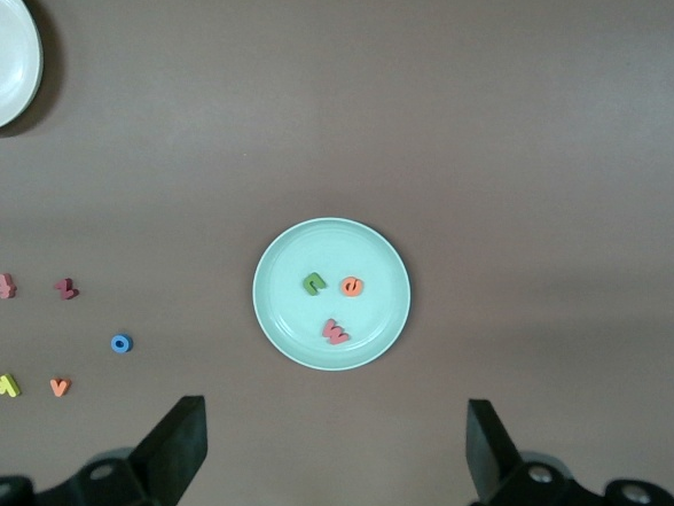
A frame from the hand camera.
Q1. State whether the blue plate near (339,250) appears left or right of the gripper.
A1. I'd say left.

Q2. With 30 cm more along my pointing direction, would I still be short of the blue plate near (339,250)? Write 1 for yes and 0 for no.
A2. 1

